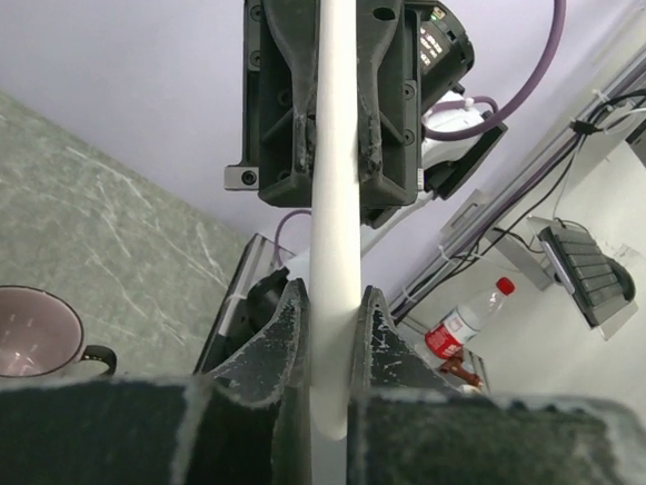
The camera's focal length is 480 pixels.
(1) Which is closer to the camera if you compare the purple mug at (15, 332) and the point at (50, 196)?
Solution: It looks like the purple mug at (15, 332) is nearer.
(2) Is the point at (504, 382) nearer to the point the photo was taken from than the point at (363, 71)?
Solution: no
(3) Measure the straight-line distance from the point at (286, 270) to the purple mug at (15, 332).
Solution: 10.4 in or so.
